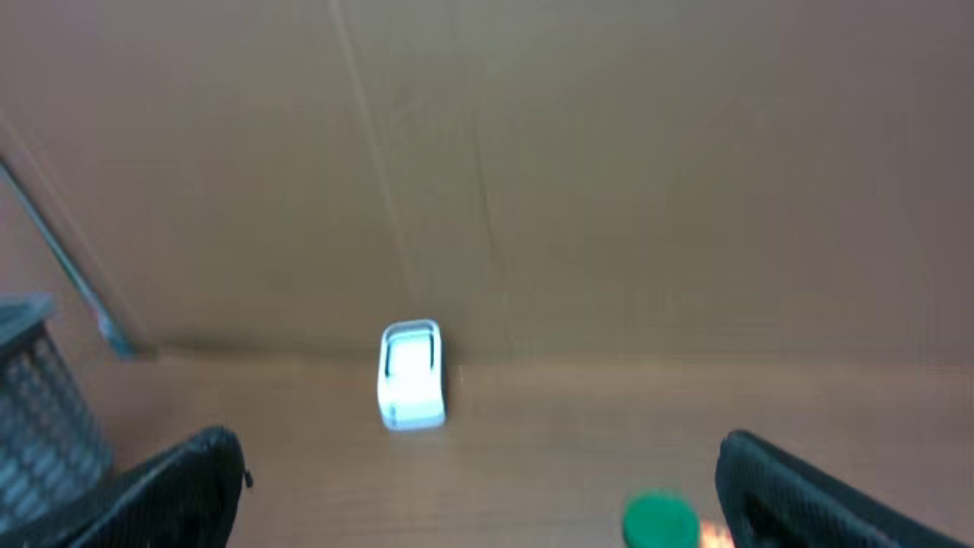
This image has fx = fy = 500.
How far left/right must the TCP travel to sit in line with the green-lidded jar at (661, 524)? right 6.1 inches
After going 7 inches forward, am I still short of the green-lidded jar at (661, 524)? yep
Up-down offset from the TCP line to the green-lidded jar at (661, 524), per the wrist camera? down 12.2 inches
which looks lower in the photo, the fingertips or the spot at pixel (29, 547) the spot at pixel (29, 547)
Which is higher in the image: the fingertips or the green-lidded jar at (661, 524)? the fingertips
